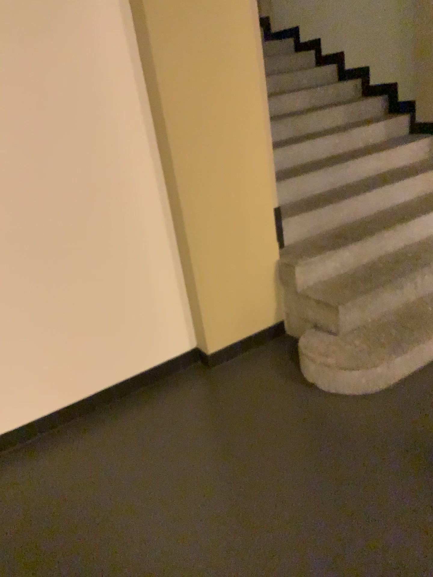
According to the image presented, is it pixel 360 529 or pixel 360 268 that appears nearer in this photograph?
pixel 360 529

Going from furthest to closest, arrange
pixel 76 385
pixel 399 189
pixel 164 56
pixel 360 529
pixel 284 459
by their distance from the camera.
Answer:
pixel 399 189, pixel 76 385, pixel 164 56, pixel 284 459, pixel 360 529

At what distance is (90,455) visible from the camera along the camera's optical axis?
6.98 ft

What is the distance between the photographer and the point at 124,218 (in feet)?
7.58

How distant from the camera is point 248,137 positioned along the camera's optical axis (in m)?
2.42

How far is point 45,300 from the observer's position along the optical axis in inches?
86.3

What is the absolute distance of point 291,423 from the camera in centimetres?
212

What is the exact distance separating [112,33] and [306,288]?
153 centimetres

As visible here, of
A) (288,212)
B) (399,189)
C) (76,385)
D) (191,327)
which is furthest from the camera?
(399,189)

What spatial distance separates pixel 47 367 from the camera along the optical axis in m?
2.28

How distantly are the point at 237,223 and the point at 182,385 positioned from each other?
90 cm

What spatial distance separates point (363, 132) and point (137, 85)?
2.26m

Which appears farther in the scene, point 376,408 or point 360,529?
point 376,408

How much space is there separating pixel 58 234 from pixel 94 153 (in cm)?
40

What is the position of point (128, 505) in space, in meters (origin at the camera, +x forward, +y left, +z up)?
(1.83, 0.33, -0.84)

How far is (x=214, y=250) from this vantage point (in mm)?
2479

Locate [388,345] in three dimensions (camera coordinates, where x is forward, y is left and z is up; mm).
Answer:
(2320, -825, -300)

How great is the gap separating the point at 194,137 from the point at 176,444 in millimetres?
1395

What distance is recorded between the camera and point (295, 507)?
1.71 metres

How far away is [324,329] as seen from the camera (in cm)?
250

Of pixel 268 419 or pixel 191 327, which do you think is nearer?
pixel 268 419

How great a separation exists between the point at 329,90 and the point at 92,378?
10.9 ft

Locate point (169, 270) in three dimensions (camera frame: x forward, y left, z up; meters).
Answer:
(2.49, 0.24, 0.06)
